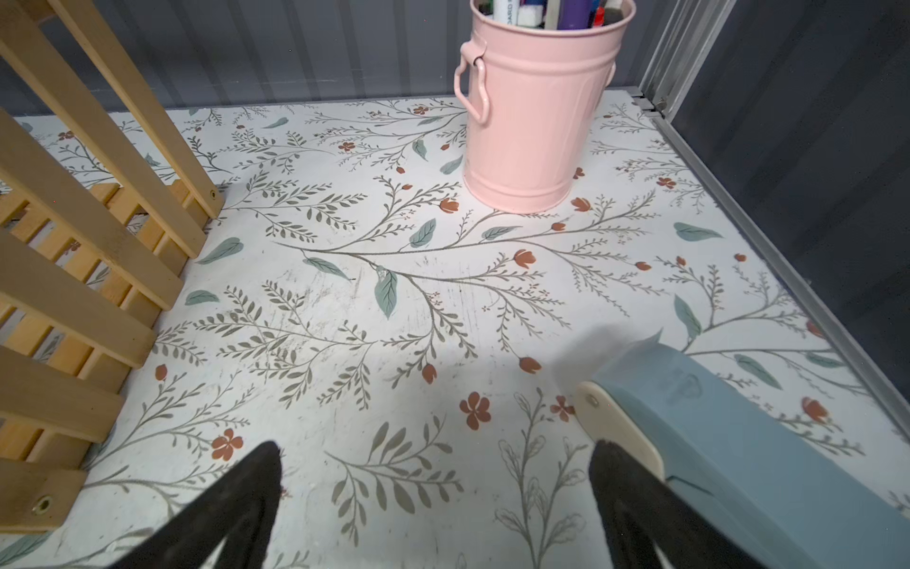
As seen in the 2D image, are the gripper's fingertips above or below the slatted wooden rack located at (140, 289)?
In the 2D image, the gripper's fingertips are below the slatted wooden rack located at (140, 289).
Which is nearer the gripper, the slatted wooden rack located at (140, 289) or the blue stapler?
The closer one is the blue stapler.
